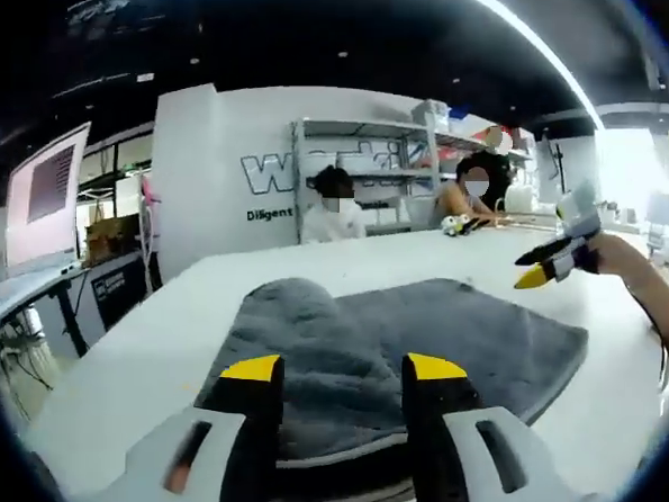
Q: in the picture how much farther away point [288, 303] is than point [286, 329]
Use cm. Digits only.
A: 5.7
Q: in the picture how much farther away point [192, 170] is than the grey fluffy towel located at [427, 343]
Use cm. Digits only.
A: 195.7
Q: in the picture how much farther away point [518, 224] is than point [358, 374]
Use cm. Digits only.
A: 87.2
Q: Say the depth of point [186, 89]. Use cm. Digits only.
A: 193.8
